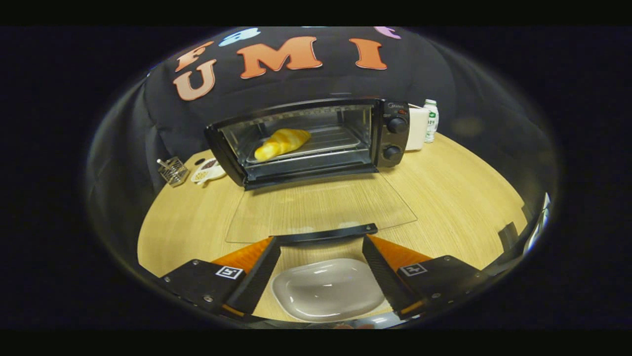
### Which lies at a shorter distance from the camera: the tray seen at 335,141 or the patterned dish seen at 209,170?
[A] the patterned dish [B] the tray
[B] the tray

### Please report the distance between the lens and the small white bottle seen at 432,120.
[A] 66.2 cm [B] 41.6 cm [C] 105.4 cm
[B] 41.6 cm

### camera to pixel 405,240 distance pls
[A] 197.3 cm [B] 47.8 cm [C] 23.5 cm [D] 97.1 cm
[C] 23.5 cm

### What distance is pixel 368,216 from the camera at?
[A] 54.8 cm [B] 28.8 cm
[B] 28.8 cm

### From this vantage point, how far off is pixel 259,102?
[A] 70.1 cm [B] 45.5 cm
[A] 70.1 cm

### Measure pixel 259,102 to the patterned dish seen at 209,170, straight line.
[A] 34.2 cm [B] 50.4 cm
[B] 50.4 cm

